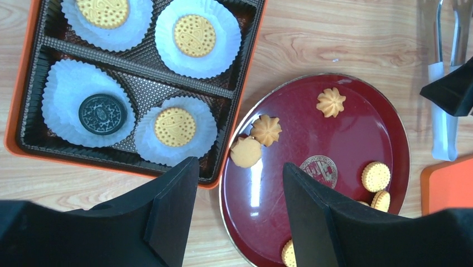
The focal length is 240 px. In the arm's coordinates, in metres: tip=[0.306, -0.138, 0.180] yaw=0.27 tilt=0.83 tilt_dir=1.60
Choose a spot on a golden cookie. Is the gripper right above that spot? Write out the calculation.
Golden cookie: at (194, 30)
Going straight down, the gripper lands at: (209, 142)
Offset right in the picture ≈ -0.019 m
Offset up in the picture ≈ 0.129 m
Picture right, in the arm's axes = (cos(yaw), sin(yaw)) = (cos(0.27), sin(0.27)) = (0.964, 0.267)
Picture up, in the arm's axes = (-sin(yaw), cos(yaw)) = (-0.267, 0.964)
Move = offset right · picture right + offset up · picture up = -0.019 · (0.964, 0.267) + 0.129 · (-0.267, 0.964) = (-0.053, 0.119) m
New position = tip + move = (0.306, -0.138) + (-0.053, 0.119) = (0.253, -0.019) m
Length of the move = √((-0.053)² + 0.119²) = 0.130 m
Lined up (within 0.02 m)? 0.130 ≥ 0.02, so no
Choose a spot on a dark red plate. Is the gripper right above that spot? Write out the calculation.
Dark red plate: at (331, 144)
Going straight down, the gripper lands at: (209, 142)
Offset right in the picture ≈ 0.182 m
Offset up in the picture ≈ -0.007 m
Picture right, in the arm's axes = (cos(yaw), sin(yaw)) = (cos(0.27), sin(0.27)) = (0.964, 0.267)
Picture up, in the arm's axes = (-sin(yaw), cos(yaw)) = (-0.267, 0.964)
Move = offset right · picture right + offset up · picture up = 0.182 · (0.964, 0.267) + (-0.007) · (-0.267, 0.964) = (0.177, 0.042) m
New position = tip + move = (0.306, -0.138) + (0.177, 0.042) = (0.483, -0.096) m
Length of the move = √(0.177² + 0.042²) = 0.182 m
Lined up (within 0.02 m)? 0.182 ≥ 0.02, so no
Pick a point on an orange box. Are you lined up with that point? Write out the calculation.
Orange box: at (61, 35)
Going straight down, the gripper lands at: (209, 142)
Offset right in the picture ≈ -0.151 m
Offset up in the picture ≈ 0.108 m
Picture right, in the arm's axes = (cos(yaw), sin(yaw)) = (cos(0.27), sin(0.27)) = (0.964, 0.267)
Picture up, in the arm's axes = (-sin(yaw), cos(yaw)) = (-0.267, 0.964)
Move = offset right · picture right + offset up · picture up = -0.151 · (0.964, 0.267) + 0.108 · (-0.267, 0.964) = (-0.174, 0.064) m
New position = tip + move = (0.306, -0.138) + (-0.174, 0.064) = (0.132, -0.074) m
Length of the move = √((-0.174)² + 0.064²) = 0.185 m
Lined up (within 0.02 m)? 0.185 ≥ 0.02, so no
